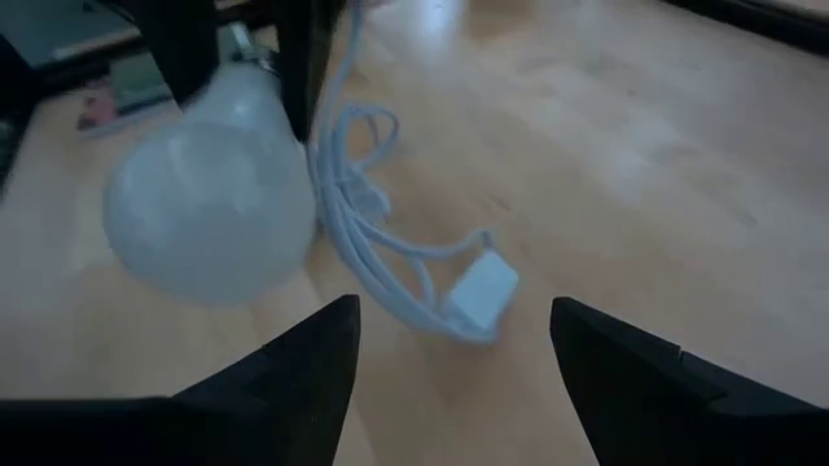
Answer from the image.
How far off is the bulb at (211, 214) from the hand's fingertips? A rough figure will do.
approximately 7cm
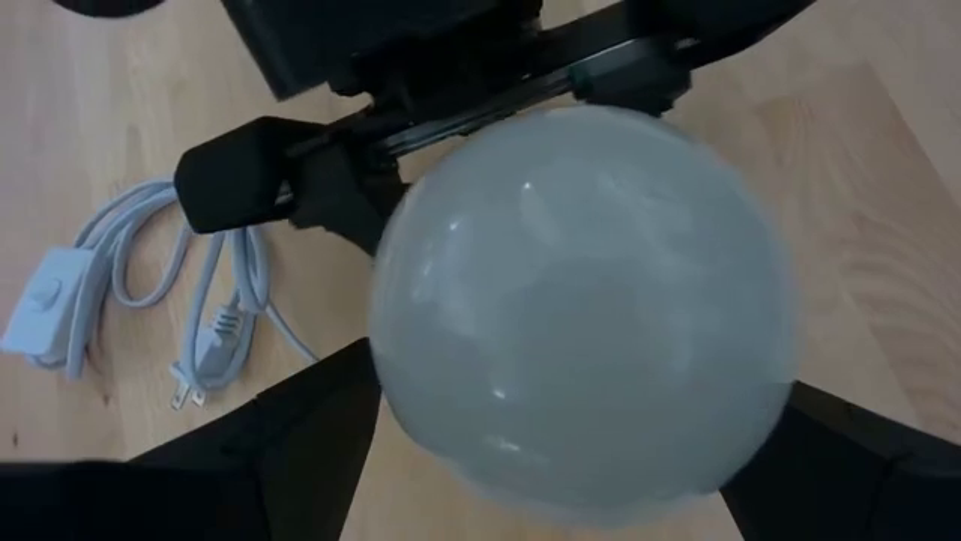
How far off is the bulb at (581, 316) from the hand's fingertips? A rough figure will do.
approximately 4cm
